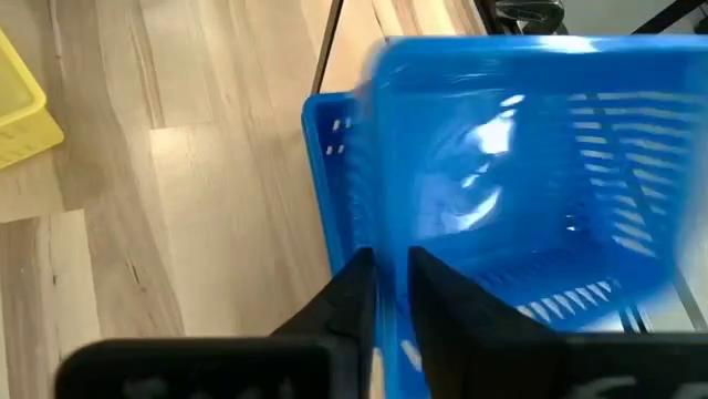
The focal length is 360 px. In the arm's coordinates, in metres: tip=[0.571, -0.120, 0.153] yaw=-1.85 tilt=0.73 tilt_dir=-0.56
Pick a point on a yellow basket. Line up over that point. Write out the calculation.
Yellow basket: pixel (30, 132)
Going straight down, the gripper lands at: (393, 262)
Offset right in the image ~ -0.170 m
Offset up in the image ~ 0.080 m
Image right, in the arm's axes = (cos(yaw), sin(yaw)) = (cos(-1.85), sin(-1.85)) = (-0.276, -0.961)
Image up, in the arm's axes = (-sin(yaw), cos(yaw)) = (0.961, -0.276)
Move = offset right * image right + offset up * image up = -0.170 * (-0.276, -0.961) + 0.080 * (0.961, -0.276) = (0.124, 0.141) m
Goal = tip + move = (0.571, -0.120) + (0.124, 0.141) = (0.695, 0.021) m
Distance to move = sqrt(0.124**2 + 0.141**2) = 0.188 m
Lined up already (within 0.02 m)? 0.188 >= 0.02, so no
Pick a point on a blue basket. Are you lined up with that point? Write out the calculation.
Blue basket: pixel (505, 156)
Going straight down, the gripper lands at: (393, 262)
Offset right in the image ~ 0.072 m
Offset up in the image ~ 0.061 m
Image right, in the arm's axes = (cos(yaw), sin(yaw)) = (cos(-1.85), sin(-1.85)) = (-0.276, -0.961)
Image up, in the arm's axes = (-sin(yaw), cos(yaw)) = (0.961, -0.276)
Move = offset right * image right + offset up * image up = 0.072 * (-0.276, -0.961) + 0.061 * (0.961, -0.276) = (0.039, -0.086) m
Goal = tip + move = (0.571, -0.120) + (0.039, -0.086) = (0.610, -0.206) m
Distance to move = sqrt(0.039**2 + (-0.086)**2) = 0.094 m
Lined up (within 0.02 m)? 0.094 >= 0.02, so no
